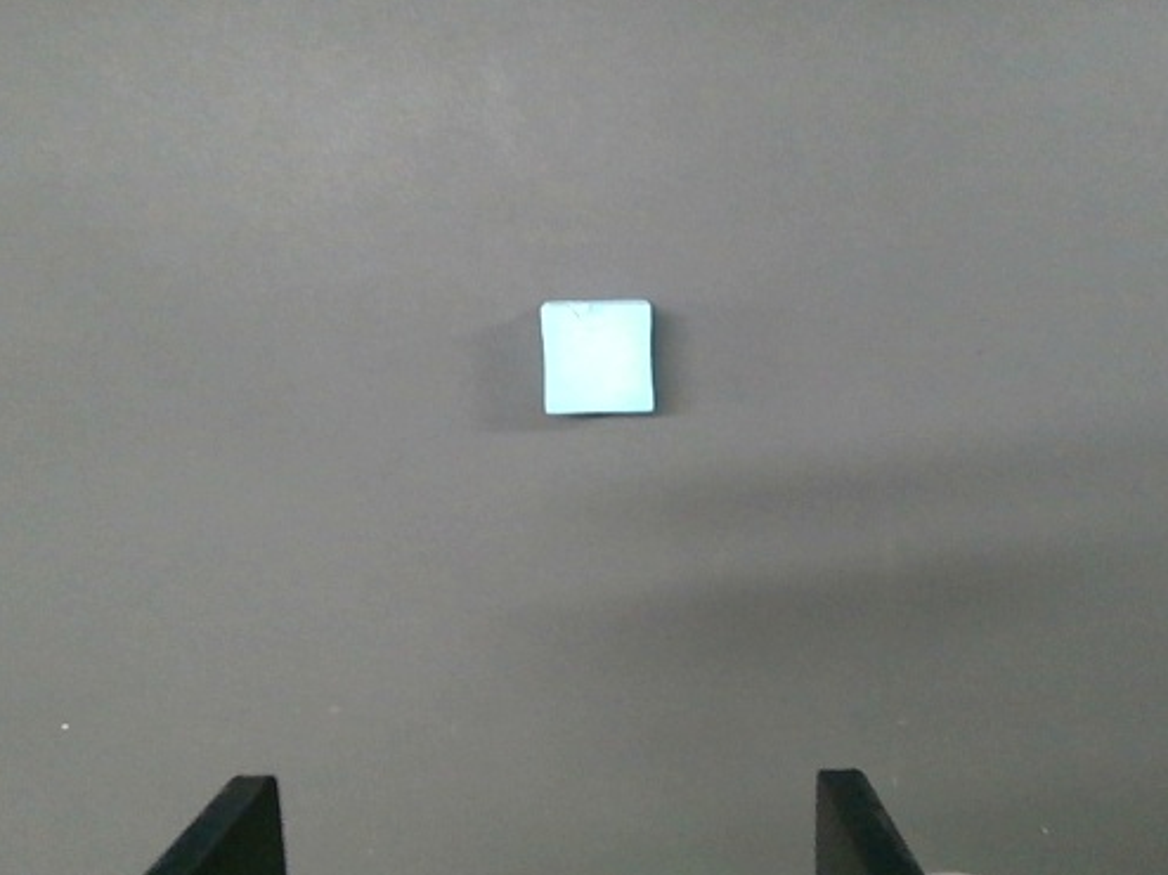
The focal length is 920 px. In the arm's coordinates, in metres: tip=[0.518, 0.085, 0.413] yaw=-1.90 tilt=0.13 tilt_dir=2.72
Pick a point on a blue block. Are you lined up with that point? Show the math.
Blue block: at (599, 358)
Where the gripper would land: (601, 442)
Gap right in the picture ≈ 0.002 m
Gap up in the picture ≈ 0.057 m
Picture right, in the arm's axes = (cos(yaw), sin(yaw)) = (cos(-1.90), sin(-1.90)) = (-0.323, -0.946)
Picture up, in the arm's axes = (-sin(yaw), cos(yaw)) = (0.946, -0.323)
Move = gap right × picture right + gap up × picture up = 0.002 × (-0.323, -0.946) + 0.057 × (0.946, -0.323) = (0.053, -0.020) m
New position = tip + move = (0.518, 0.085) + (0.053, -0.020) = (0.571, 0.065) m
Distance to move = √(0.053² + (-0.020)²) = 0.057 m
Lined up (within 0.02 m)? 0.057 ≥ 0.02, so no
